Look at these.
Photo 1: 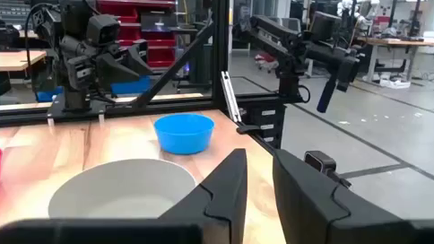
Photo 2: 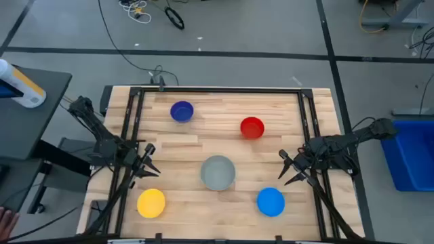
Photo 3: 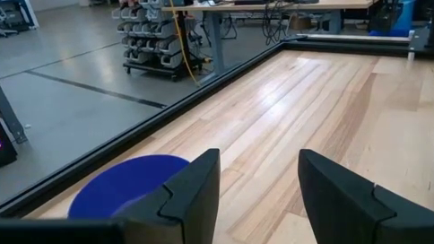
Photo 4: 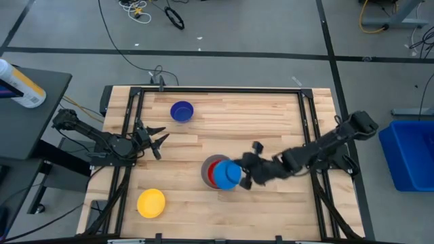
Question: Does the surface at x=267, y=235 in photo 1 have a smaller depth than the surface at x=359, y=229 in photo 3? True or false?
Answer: False

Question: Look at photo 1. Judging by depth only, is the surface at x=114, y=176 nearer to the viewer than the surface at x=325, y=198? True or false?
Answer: False

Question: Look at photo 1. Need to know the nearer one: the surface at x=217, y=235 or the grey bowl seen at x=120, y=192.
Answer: The surface at x=217, y=235

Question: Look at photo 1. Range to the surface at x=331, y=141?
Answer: 281.5 centimeters

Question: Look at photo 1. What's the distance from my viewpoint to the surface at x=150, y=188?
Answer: 41.2 centimeters

